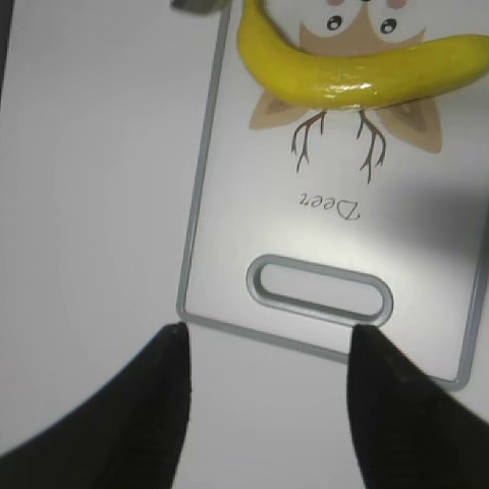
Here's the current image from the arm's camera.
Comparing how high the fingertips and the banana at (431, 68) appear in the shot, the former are lower.
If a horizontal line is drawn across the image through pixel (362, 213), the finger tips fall below it.
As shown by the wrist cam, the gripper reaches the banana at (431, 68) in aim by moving up.
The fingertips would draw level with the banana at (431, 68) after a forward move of 231 millimetres.
